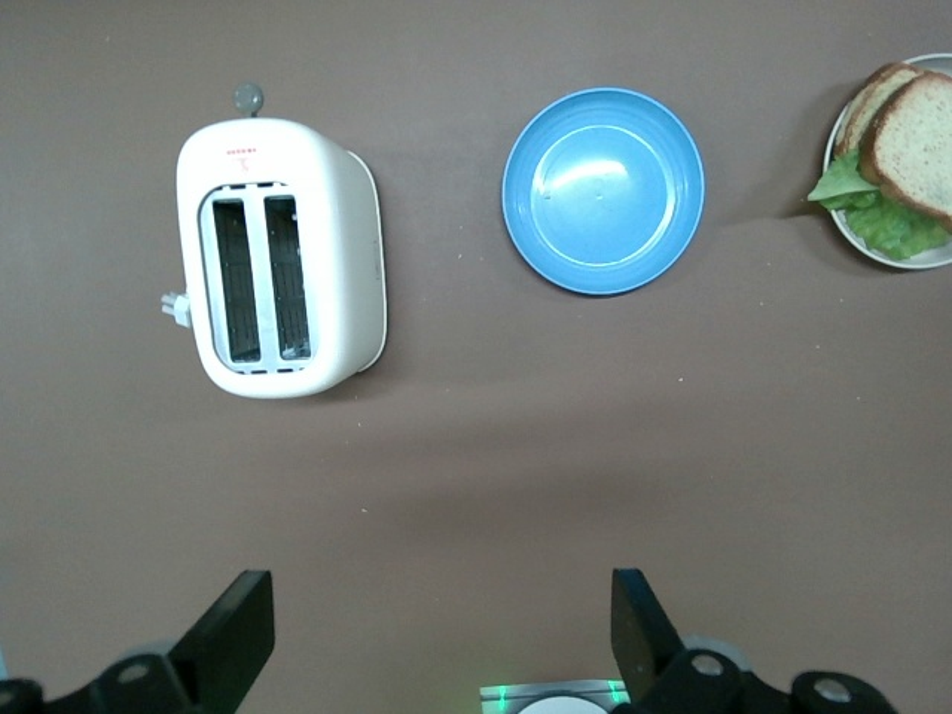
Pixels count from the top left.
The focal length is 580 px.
I need to center on the white toaster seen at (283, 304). Shift left or right? Answer in a sentence.
From the hand's current position, the white toaster is to the left.

How far should the end effector advance along its axis to be level with the white toaster? Answer in a sentence.
Counting only the direction the gripper points, the white toaster is ahead of the jaw tips by 31.8 cm.

